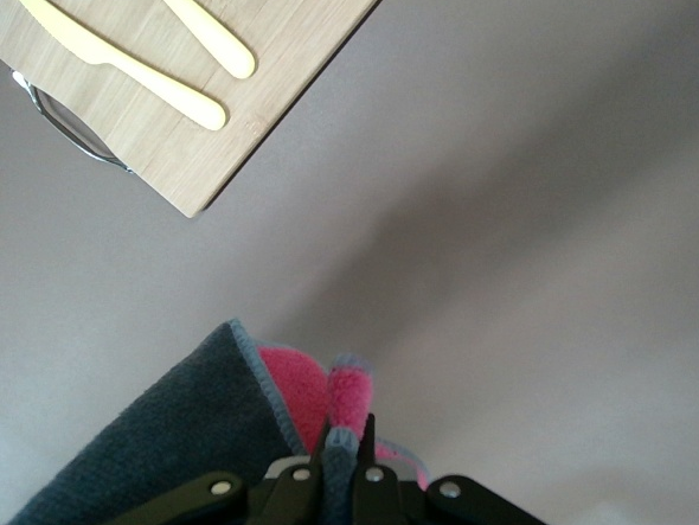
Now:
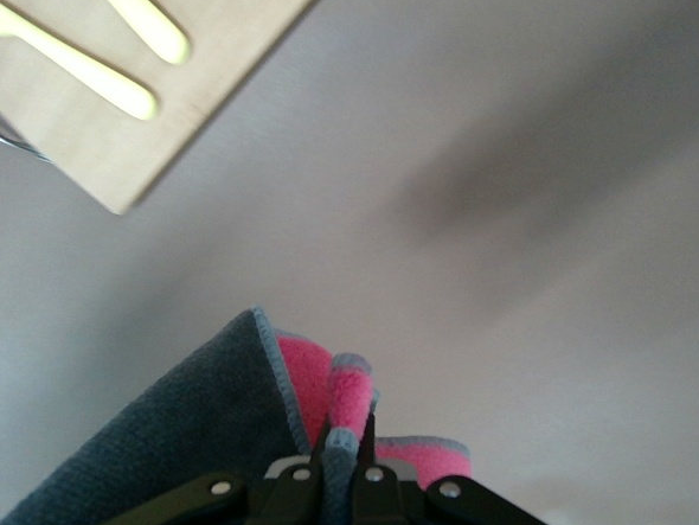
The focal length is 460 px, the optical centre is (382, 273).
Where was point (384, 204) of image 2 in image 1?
[433, 200]
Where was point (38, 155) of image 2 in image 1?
[124, 168]
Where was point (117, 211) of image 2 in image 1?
[189, 215]
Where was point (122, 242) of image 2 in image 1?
[193, 244]
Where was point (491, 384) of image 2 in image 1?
[539, 373]
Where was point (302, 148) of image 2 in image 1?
[356, 151]
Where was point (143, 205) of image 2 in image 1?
[213, 209]
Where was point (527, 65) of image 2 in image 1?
[566, 63]
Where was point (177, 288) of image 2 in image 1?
[241, 285]
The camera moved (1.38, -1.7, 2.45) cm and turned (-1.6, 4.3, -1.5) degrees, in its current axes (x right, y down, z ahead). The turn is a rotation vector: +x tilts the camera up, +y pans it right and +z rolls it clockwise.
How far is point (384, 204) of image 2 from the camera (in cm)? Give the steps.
Match in image 1: (433, 200)
Lens distortion: small
With the camera's turn undone = (433, 200) rotated by (1.6, -4.3, 1.5) degrees = (400, 188)
Disparity in x = 400 - 384 = 16 px
Pixels from centre = 400 - 382 = 18 px
Depth = (focal length * move right - pixels from centre * move ahead) / disparity = (460 * 1.38 - 18 * 2.45) / 16 = (634.8 - 44.1) / 16 = 590.7 / 16 = 36.9 cm
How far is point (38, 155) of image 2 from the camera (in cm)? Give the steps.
Match in image 1: (124, 168)
Lens distortion: small
With the camera's turn undone = (124, 168) rotated by (1.6, -4.3, 1.5) degrees = (78, 142)
Disparity in x = 78 - 38 = 40 px
Pixels from centre = 78 - 382 = -304 px
Depth = (focal length * move right - pixels from centre * move ahead) / disparity = (460 * 1.38 - (-304) * 2.45) / 40 = (634.8 - (-744.8)) / 40 = 1379.6 / 40 = 34.5 cm
